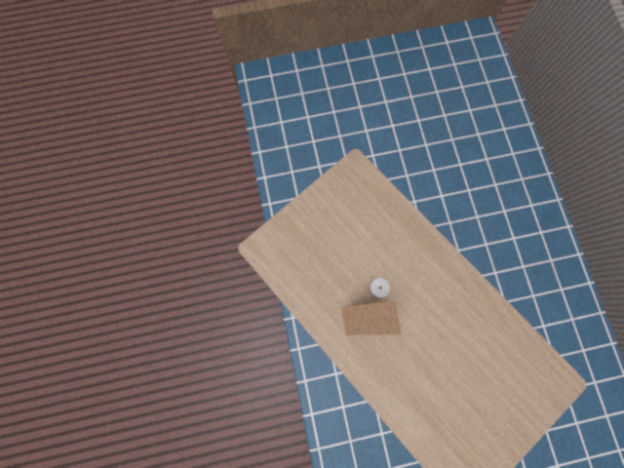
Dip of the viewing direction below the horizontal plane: 78°
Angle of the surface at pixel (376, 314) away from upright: 27°
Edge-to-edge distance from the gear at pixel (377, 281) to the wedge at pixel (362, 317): 7 mm
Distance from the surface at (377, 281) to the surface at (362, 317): 83 mm
